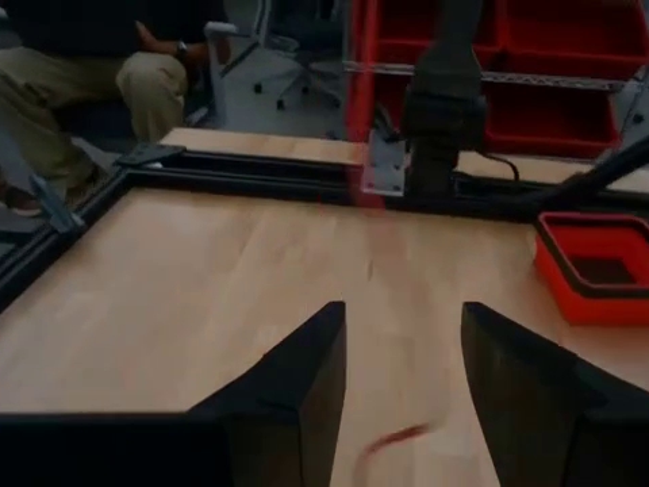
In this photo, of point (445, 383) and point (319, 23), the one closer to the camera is point (445, 383).
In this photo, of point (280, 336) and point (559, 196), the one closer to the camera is point (280, 336).
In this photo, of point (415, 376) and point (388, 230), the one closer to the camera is point (415, 376).
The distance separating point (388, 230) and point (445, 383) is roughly 202 millimeters.
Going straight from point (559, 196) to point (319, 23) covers 2665 millimeters.
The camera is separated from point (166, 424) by 36 millimeters.
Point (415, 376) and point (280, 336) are 115 millimeters apart.
